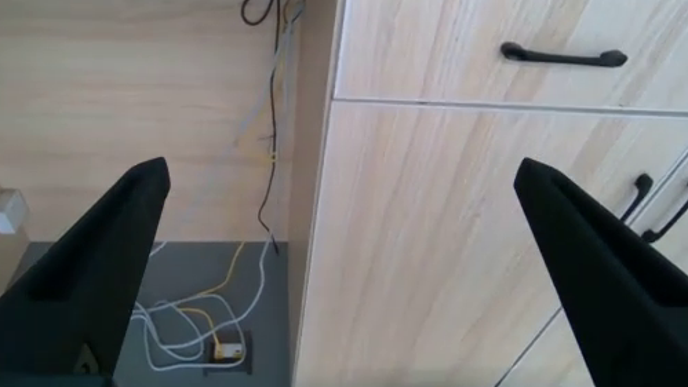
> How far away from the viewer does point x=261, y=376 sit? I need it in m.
Point x=261, y=376 sits about 1.151 m away.
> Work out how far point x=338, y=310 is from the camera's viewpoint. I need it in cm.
Somewhere near 80.9 cm.
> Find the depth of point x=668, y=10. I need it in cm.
It's roughly 48.0 cm from the lens.
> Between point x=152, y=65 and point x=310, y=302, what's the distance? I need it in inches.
It's about 25.0 in.
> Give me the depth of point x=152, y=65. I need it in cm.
It's about 99.0 cm away.
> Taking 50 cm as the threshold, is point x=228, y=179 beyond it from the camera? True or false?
True.
